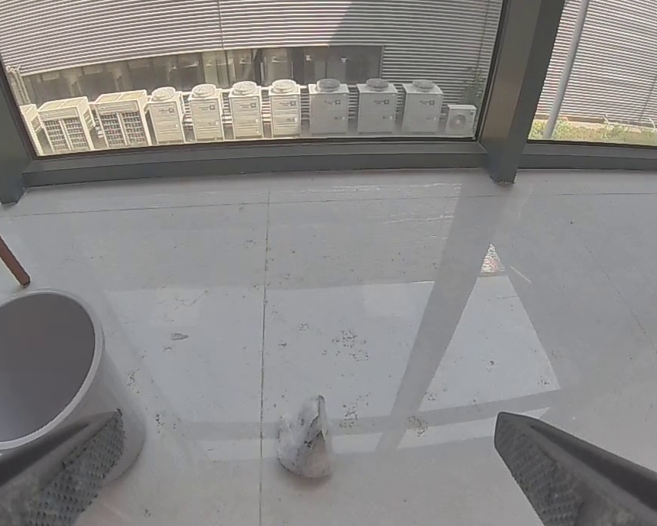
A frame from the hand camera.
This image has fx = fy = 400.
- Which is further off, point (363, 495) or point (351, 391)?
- point (351, 391)
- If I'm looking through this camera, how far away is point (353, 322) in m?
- 0.735 m
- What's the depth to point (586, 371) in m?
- 0.670 m
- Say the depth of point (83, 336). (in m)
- 0.465 m
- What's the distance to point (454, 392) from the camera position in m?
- 0.643 m
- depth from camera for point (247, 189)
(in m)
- 0.999 m
